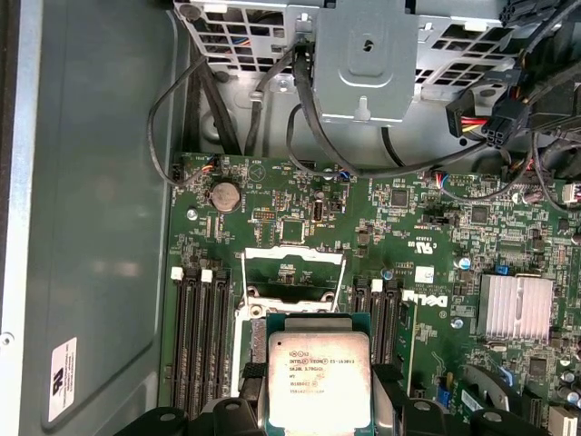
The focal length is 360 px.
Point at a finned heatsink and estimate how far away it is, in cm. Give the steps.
Pixel: (515, 303)
Opposite edges: (479, 306), (550, 309)
Apparent span = √((550 − 479)² + (309 − 306)²) = 71 px
Actual span ≈ 4.7 cm
Depth = focal length × actual span ÷ apparent span = 360 × 4.7 ÷ 71 = 23.8 cm
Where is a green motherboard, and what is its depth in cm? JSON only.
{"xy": [402, 250], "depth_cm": 25.5}
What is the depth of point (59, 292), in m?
0.142
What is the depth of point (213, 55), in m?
0.238
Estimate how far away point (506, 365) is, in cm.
25.6
